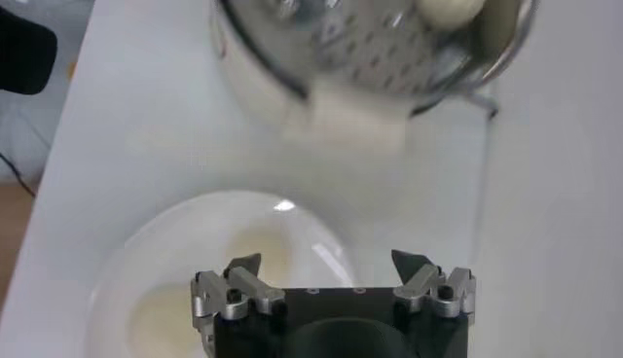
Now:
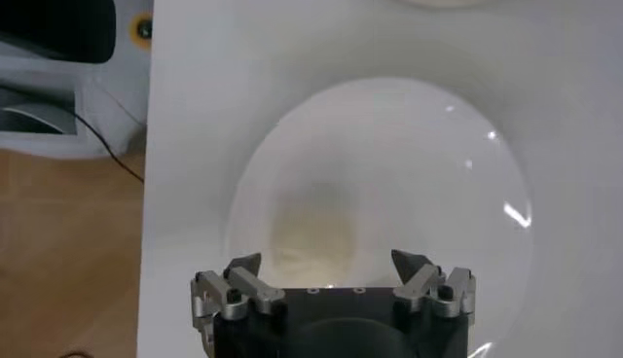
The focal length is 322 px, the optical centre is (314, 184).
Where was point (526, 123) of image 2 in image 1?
[368, 234]
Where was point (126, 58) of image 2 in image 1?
[58, 95]
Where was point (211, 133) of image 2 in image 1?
[94, 216]
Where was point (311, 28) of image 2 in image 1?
[201, 141]
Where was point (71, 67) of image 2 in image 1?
out of view
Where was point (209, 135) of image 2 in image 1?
[92, 218]
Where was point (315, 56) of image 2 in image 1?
[200, 164]
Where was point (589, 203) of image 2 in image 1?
hidden
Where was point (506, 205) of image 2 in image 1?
hidden
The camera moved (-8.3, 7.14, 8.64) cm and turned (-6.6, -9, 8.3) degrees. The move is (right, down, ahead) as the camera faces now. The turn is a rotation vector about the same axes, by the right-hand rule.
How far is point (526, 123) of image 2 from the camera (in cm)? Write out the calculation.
Same point in image 1: (368, 234)
Lens distortion: small
Corrected for the turn = (368, 234) rotated by (6.6, 9, -8.3) degrees = (425, 186)
Disparity in x = 425 − 526 = -101 px
Pixels from centre = 425 − 314 = 111 px
Depth = (focal length × move right − pixels from centre × move ahead) / disparity = (322 × (-8.3) − 111 × 8.64) / (-101) = (-2672.6 − 959.04) / (-101) = -3631.64 / (-101) = 36.0 cm
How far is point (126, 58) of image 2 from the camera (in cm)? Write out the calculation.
Same point in image 1: (58, 95)
Lens distortion: small
Corrected for the turn = (58, 95) rotated by (6.6, 9, -8.3) degrees = (114, 98)
Disparity in y = 98 − 58 = 40 px
Pixels from centre = 98 − 184 = -86 px
Depth = (focal length × move down − pixels from centre × move ahead) / disparity = (322 × 7.14 − (-86) × 8.64) / 40 = (2299.08 − (-743.04)) / 40 = 3042.12 / 40 = 76.1 cm
